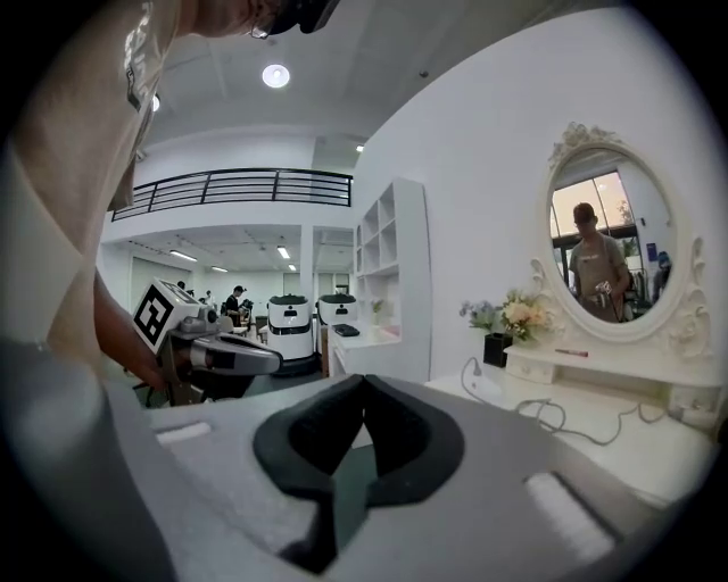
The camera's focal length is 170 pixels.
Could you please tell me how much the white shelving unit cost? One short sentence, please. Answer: I can't tell from the photo how much the shelving unit cost.
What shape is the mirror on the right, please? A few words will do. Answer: Oval, with an ornate frame
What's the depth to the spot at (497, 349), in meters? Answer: Roughly 0.58m.
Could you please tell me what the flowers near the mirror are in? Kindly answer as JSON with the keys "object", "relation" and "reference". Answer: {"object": "flowers", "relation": "in", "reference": "black vase"}
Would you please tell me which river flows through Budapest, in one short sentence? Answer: The Danube flows through Budapest.
